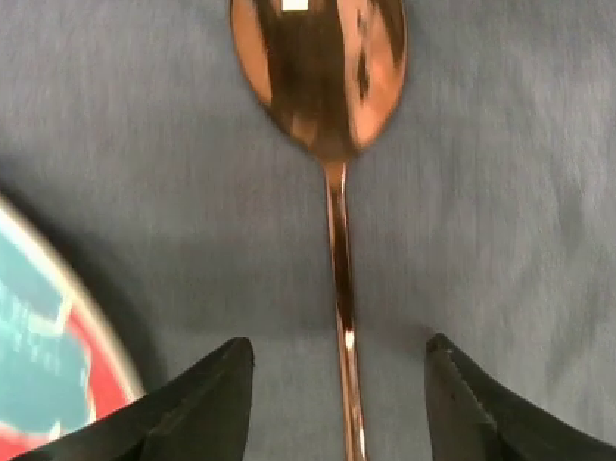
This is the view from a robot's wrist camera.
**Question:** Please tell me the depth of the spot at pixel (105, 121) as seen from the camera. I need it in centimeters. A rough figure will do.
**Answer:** 15 centimeters

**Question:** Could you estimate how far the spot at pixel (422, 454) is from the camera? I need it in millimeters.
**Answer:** 170 millimeters

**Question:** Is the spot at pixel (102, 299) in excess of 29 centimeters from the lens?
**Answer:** nope

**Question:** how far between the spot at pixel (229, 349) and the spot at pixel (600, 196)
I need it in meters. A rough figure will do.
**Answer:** 0.10 meters

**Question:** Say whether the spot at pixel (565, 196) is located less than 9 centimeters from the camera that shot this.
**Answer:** nope

